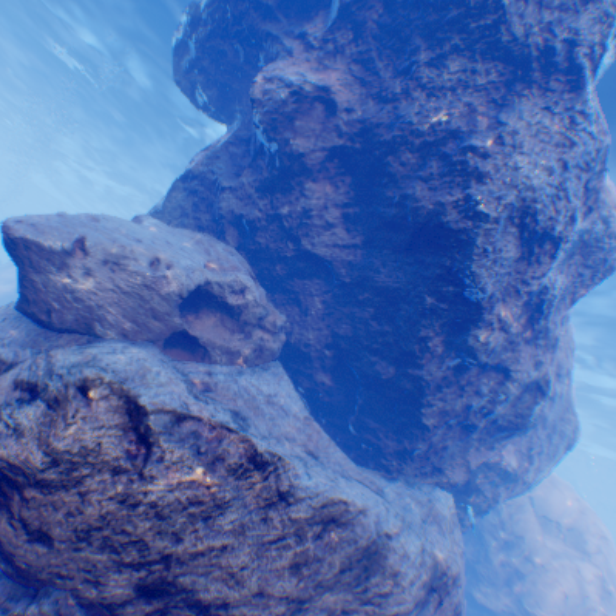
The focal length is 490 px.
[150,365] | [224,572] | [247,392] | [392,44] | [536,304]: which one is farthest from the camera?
[536,304]

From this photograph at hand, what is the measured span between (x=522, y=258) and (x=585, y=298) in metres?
14.9

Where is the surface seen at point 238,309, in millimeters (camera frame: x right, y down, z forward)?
(-1053, 15, 7158)

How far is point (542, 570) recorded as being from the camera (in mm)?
14306

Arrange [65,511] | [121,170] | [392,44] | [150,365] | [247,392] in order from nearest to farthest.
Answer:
[65,511] → [150,365] → [247,392] → [392,44] → [121,170]

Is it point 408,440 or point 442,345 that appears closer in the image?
point 442,345

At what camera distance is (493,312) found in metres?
6.89

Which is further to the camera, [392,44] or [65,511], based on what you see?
[392,44]

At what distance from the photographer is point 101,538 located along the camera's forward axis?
3990mm

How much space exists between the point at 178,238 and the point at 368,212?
2900mm

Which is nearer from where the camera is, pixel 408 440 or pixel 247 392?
pixel 247 392

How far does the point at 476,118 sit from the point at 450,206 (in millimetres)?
1273

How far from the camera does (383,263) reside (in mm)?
7391

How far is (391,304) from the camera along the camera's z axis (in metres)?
7.43

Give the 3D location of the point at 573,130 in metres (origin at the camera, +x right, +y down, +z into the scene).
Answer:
(3.30, -2.27, 6.67)

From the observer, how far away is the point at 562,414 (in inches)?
468

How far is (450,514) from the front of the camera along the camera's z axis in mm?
7513

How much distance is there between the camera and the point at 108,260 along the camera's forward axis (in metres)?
6.14

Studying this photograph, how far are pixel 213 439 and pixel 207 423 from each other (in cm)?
15

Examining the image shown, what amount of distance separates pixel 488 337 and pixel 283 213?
3.43m

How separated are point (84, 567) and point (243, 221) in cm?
547

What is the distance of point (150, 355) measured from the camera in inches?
215

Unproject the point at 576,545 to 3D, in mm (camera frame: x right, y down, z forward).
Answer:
(7687, 6918, 16163)
